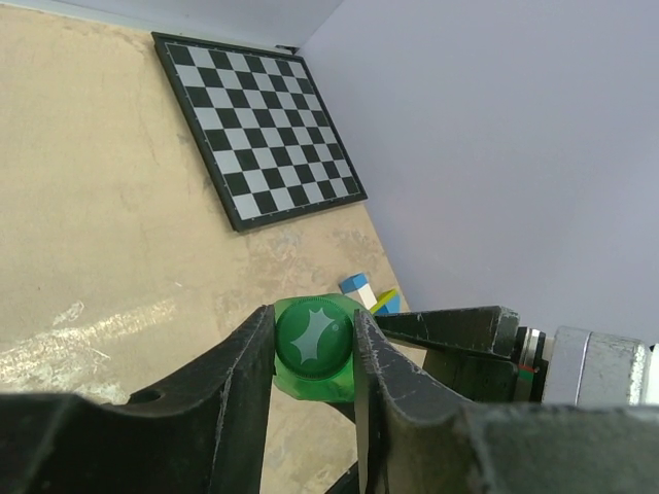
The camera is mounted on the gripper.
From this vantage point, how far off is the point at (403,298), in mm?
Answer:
approx. 790 millimetres
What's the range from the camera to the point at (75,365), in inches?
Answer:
approx. 15.3 inches
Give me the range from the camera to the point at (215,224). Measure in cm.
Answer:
approx. 55.2 centimetres
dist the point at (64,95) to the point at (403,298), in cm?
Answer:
approx. 62.2 centimetres
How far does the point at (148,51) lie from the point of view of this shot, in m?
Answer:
approx. 0.575 metres
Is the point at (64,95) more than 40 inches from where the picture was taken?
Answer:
no
